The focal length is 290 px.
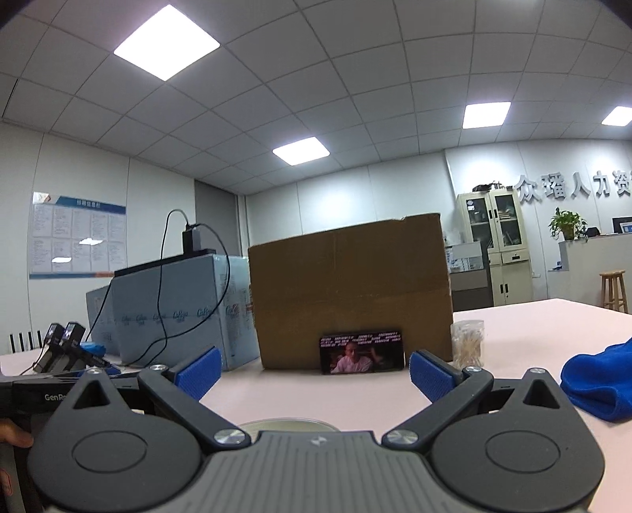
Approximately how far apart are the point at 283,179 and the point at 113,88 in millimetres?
3144

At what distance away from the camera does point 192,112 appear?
2338 mm

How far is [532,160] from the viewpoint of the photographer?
10.751 feet

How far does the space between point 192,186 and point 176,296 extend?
12.286ft

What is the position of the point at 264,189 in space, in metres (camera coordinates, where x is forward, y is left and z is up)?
(4.822, 0.883, 1.548)

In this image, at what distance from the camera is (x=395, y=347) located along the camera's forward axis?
526mm

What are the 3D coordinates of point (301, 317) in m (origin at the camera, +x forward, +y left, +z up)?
(0.612, 0.031, -0.078)

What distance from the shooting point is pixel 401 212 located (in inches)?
161.04

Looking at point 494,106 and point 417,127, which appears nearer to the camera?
point 494,106

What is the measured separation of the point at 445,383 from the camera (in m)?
0.100

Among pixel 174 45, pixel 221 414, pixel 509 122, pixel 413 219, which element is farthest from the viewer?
pixel 509 122

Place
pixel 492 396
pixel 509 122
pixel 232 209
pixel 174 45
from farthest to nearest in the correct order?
pixel 232 209 > pixel 509 122 > pixel 174 45 > pixel 492 396

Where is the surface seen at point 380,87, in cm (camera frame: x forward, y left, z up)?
(232.8, -60.5, 183.8)

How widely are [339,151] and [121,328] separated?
3.638 metres

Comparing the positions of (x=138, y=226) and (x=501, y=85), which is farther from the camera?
(x=138, y=226)

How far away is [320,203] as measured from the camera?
4.542 metres

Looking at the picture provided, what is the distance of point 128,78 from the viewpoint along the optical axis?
61.83 inches

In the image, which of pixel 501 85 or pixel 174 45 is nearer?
pixel 174 45

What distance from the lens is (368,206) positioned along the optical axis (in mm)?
4267

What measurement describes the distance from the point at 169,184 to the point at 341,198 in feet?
8.331

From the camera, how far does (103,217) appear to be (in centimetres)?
249.3

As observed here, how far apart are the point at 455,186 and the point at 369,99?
1973 mm

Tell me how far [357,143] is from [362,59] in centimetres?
163.1
